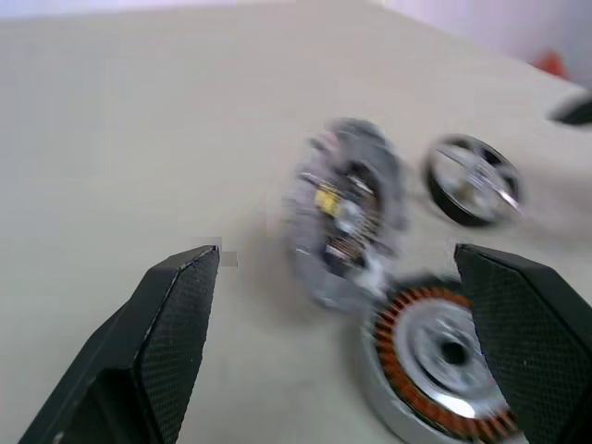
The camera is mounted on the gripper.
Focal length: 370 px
From the lens, the spot at (339, 198) is about 7.1in away.
The z-distance from the camera to the spot at (130, 380) is 2.2in.
The spot at (344, 263) sits deeper in the scene than the spot at (563, 318), by 4.1in.
Seen from the camera, the spot at (526, 294) lies at a depth of 2.8in.
The picture puts the spot at (488, 261) at a depth of 3.4in.
Measured from the camera, the spot at (189, 343) is 3.1in away.
Going straight from the spot at (130, 380) to the spot at (189, 343) covers 0.9in.
